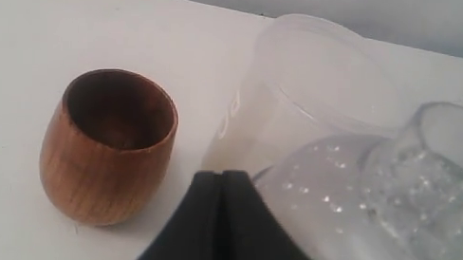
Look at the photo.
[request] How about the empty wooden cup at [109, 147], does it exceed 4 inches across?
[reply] No
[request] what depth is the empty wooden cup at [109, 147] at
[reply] Around 243 millimeters
